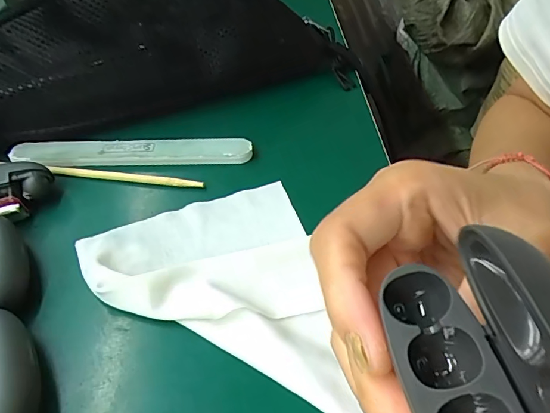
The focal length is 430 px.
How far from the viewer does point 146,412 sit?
0.19m

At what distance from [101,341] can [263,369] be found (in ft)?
0.28

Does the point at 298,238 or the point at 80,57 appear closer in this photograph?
the point at 298,238

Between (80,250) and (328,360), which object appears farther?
(80,250)

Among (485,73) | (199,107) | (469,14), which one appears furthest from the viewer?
(485,73)

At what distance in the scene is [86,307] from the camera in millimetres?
229

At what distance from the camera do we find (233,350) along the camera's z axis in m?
0.21

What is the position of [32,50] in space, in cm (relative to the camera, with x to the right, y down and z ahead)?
(-16.7, -10.7, 28.9)

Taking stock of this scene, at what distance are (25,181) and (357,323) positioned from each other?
0.789 ft

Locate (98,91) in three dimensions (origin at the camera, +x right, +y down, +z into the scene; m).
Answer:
(-0.127, -0.083, 0.305)

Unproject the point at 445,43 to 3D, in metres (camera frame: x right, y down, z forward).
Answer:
(0.405, -0.387, 1.032)

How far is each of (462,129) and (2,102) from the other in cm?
118.7

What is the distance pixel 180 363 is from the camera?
20.6cm

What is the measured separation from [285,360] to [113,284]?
0.315 ft

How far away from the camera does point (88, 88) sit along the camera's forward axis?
30.2 cm

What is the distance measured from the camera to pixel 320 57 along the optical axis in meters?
0.37

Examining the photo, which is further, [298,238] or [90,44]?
[90,44]

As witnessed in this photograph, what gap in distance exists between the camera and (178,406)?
0.19 meters

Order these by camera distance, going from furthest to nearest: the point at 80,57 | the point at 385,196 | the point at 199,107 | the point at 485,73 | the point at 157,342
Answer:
the point at 485,73 > the point at 199,107 > the point at 80,57 > the point at 157,342 > the point at 385,196

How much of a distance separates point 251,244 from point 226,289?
33 mm

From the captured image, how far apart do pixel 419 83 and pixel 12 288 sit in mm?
1224

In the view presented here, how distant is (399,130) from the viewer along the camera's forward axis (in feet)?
4.10

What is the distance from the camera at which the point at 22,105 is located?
0.29 metres
